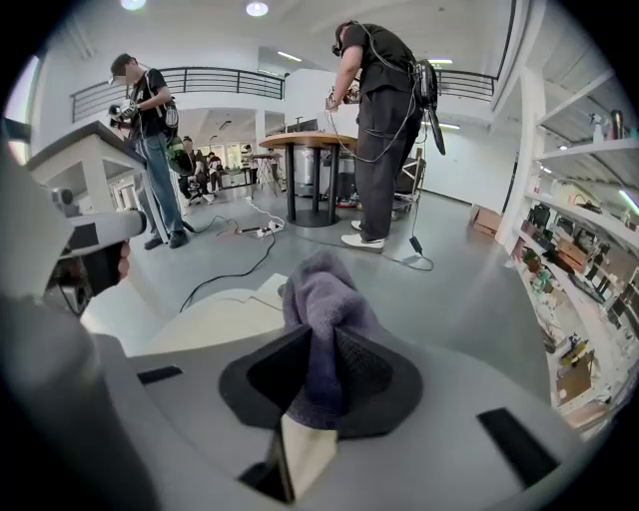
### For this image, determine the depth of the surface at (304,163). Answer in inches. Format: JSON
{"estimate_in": 85.4}

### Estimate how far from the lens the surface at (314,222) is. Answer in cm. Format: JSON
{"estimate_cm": 146.0}

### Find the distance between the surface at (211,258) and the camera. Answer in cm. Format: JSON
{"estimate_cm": 88.7}

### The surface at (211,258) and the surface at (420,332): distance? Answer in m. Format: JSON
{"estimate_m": 1.241}

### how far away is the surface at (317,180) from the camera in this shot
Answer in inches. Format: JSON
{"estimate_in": 63.0}

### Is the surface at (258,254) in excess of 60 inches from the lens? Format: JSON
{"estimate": false}

